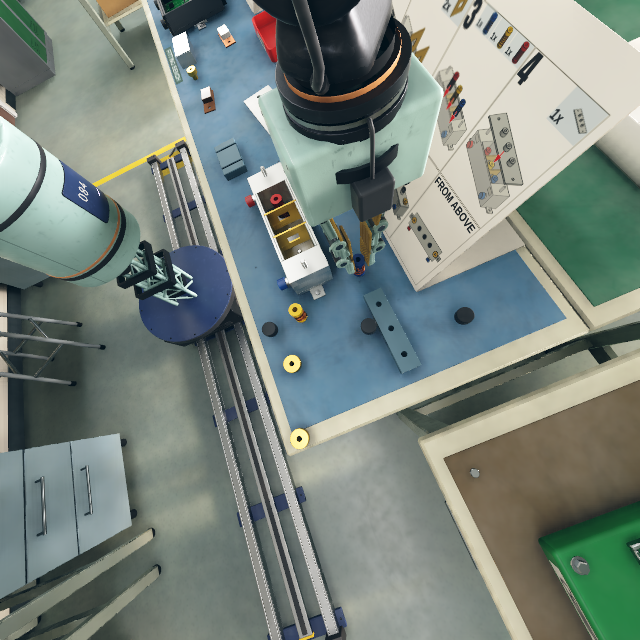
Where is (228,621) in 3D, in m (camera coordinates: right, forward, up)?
(-0.383, 1.106, -1.261)

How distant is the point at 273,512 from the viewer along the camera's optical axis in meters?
1.158

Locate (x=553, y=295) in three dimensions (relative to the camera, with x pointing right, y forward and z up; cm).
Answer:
(36.5, 41.3, 3.8)

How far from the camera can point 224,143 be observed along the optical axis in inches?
23.64

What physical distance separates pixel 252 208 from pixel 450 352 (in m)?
0.475

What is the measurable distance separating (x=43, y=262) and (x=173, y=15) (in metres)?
0.760

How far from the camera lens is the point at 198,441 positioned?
1.325 metres

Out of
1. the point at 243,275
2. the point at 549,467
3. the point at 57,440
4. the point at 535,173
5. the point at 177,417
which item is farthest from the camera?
the point at 57,440

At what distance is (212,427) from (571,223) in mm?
1484

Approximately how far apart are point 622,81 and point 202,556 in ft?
5.784

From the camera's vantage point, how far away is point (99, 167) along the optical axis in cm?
200.5

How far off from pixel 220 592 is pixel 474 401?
137.2 cm

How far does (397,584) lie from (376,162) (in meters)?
1.451

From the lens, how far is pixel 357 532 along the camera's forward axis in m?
1.105

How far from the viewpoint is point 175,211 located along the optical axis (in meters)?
1.735

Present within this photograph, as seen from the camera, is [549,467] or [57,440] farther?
[57,440]

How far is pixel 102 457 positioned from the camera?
120.5 cm

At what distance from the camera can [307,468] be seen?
3.947 feet

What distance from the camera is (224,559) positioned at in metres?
1.168

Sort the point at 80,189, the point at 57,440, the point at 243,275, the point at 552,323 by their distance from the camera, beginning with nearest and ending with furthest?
the point at 552,323 < the point at 243,275 < the point at 80,189 < the point at 57,440

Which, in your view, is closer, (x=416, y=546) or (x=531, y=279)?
(x=531, y=279)

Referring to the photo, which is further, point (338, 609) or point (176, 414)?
point (176, 414)

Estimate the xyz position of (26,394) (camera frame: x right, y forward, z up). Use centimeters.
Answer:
(-176.1, 158.7, -44.7)
